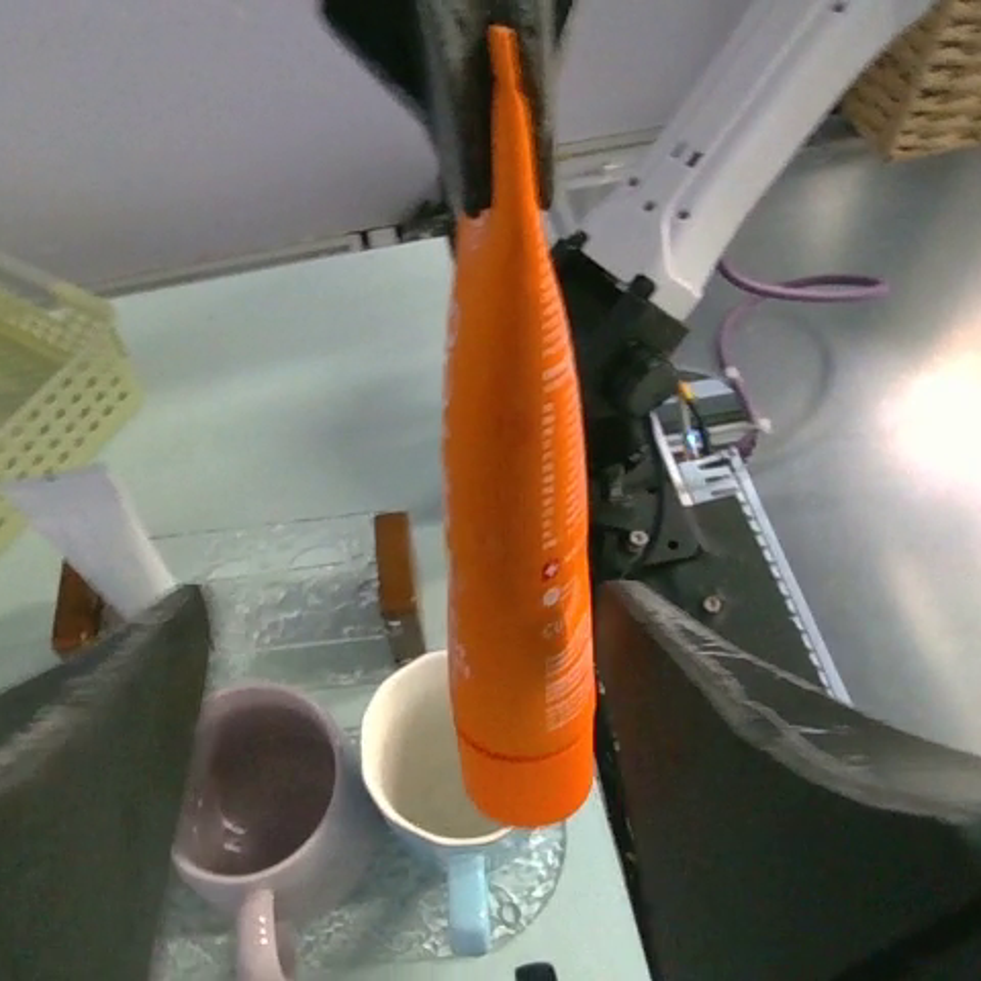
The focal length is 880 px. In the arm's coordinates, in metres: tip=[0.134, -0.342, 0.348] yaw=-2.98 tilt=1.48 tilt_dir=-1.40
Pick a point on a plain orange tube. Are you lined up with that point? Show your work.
Plain orange tube: pixel (514, 417)
Going straight down, the gripper lands at: (482, 887)
Error right in the image ≈ 0.020 m
Error up in the image ≈ 0.016 m
Image right, in the arm's axes = (cos(yaw), sin(yaw)) = (cos(-2.98), sin(-2.98)) = (-0.987, -0.161)
Image up, in the arm's axes = (-sin(yaw), cos(yaw)) = (0.161, -0.987)
Move = error right · image right + error up · image up = 0.020 · (-0.987, -0.161) + 0.016 · (0.161, -0.987) = (-0.017, -0.019) m
Target = tip + move = (0.134, -0.342) + (-0.017, -0.019) = (0.117, -0.361) m
Distance to move = √((-0.017)² + (-0.019)²) = 0.025 m
Lined up (within 0.02 m)? 0.025 ≥ 0.02, so no
